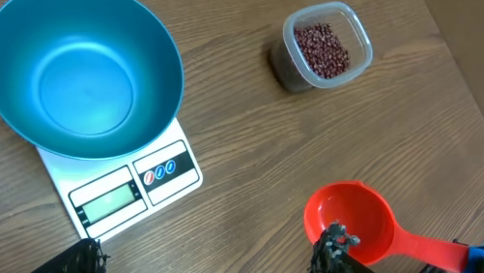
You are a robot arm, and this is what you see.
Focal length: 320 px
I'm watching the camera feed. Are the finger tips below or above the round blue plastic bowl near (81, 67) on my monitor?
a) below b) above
a)
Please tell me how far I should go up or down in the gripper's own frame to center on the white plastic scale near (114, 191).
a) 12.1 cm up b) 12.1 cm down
b)
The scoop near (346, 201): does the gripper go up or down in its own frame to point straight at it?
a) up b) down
b)
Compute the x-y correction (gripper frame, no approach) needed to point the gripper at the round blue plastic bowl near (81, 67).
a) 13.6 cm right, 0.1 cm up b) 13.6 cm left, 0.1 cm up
b)
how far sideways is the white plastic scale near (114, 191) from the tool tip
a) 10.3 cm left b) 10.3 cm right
a)
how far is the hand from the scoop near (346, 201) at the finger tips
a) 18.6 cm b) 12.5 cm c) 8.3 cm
a)
